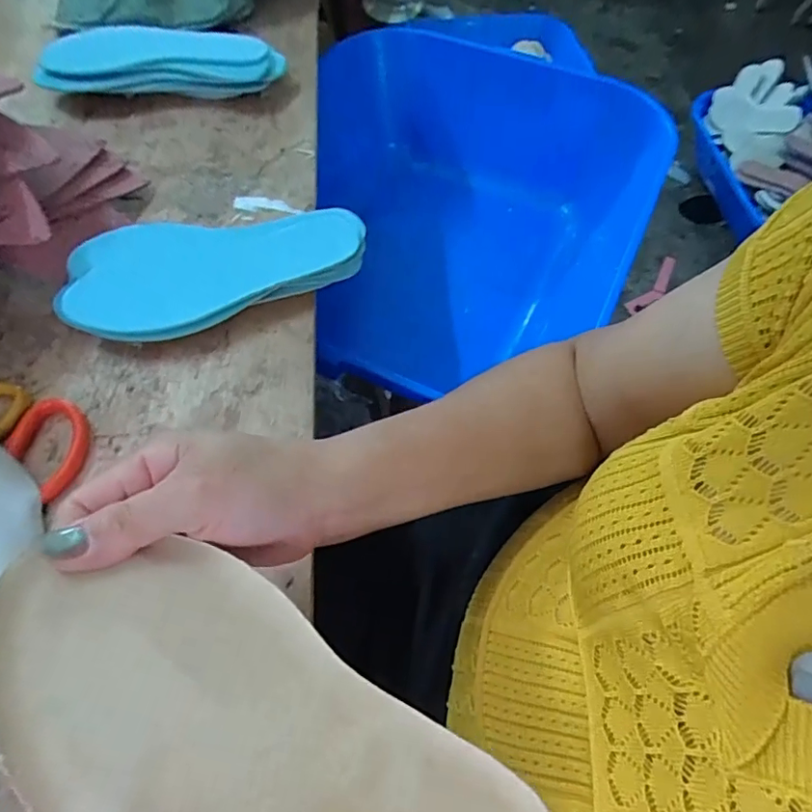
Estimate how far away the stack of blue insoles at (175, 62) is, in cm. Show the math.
Endpoints: (39, 56), (286, 67)
Physical size ≈ 25.3 cm
Size in pixels = √((286 − 39)² + (67 − 56)²) = 247 px
Focal length ≈ 540 px
Depth = focal length × physical size / size in pixels = 540 × 25.3 / 247 = 55.3 cm
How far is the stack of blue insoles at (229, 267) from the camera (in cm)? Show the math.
Endpoints: (58, 291), (360, 267)
Physical size ≈ 24.2 cm
Size in pixels = √((360 − 58)² + (291 − 267)²) = 303 px
Depth = focal length × physical size / size in pixels = 540 × 24.2 / 303 = 43.1 cm
